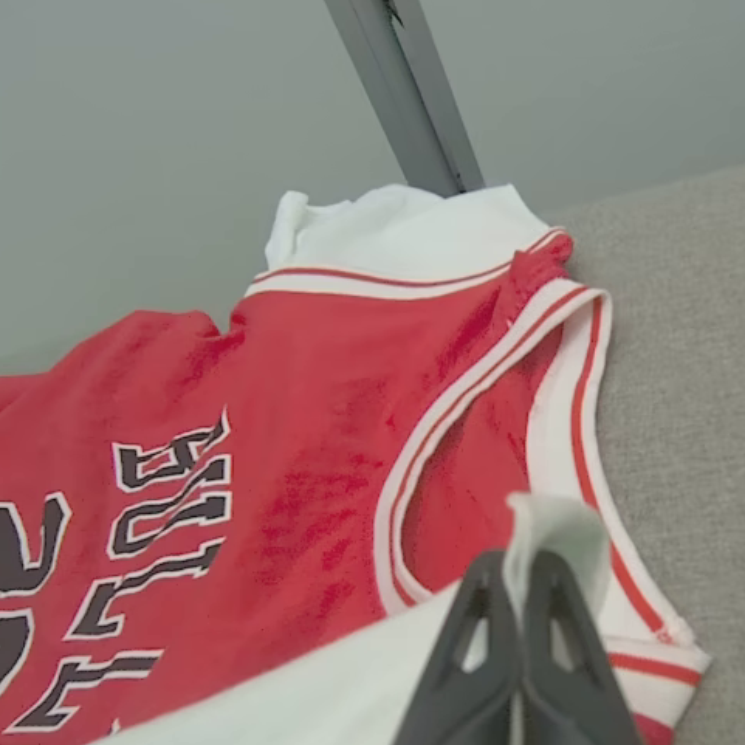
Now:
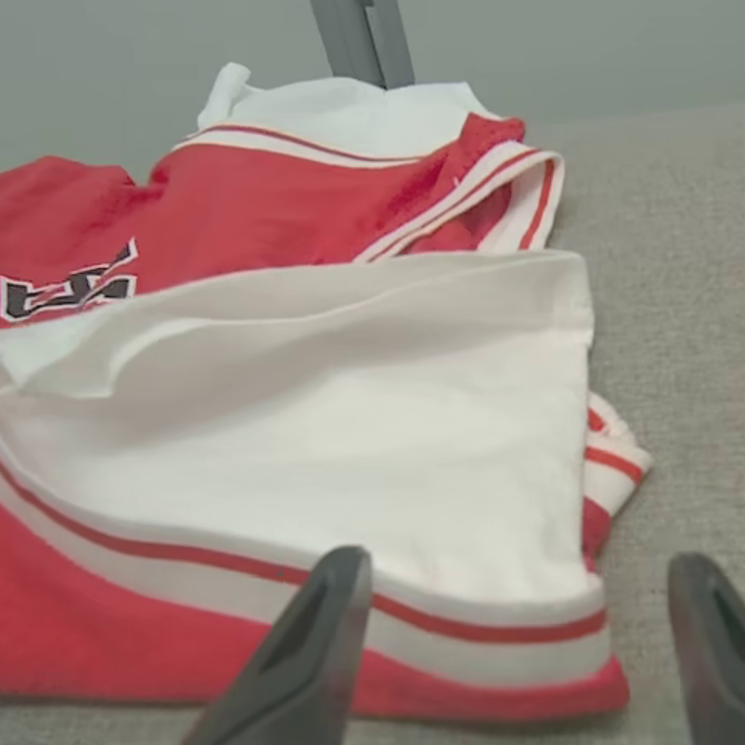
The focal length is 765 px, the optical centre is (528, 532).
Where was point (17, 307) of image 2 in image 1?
[131, 475]
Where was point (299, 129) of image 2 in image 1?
[359, 261]
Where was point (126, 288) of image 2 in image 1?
[223, 469]
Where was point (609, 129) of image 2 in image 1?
[656, 218]
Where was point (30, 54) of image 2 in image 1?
[103, 147]
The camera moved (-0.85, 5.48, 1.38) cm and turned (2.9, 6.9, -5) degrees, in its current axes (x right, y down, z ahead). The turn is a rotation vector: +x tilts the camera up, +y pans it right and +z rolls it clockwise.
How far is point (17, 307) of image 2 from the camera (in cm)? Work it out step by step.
Match in image 1: (131, 475)
Lens distortion: too large to triangulate
Depth by eye: about 25.6 cm
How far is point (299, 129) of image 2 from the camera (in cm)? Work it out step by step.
Match in image 1: (359, 261)
Lens distortion: small
With the camera's turn undone = (359, 261) rotated by (-2.9, -6.9, 5) degrees = (287, 278)
Disparity in y = 278 - 129 = 149 px
Pixels from centre = 278 - 532 = -254 px
Depth = (focal length * move down - pixels from centre * move ahead) / disparity = (765 * 5.48 - (-254) * 1.38) / 149 = (4192.2 - (-350.52)) / 149 = 4542.72 / 149 = 30.5 cm
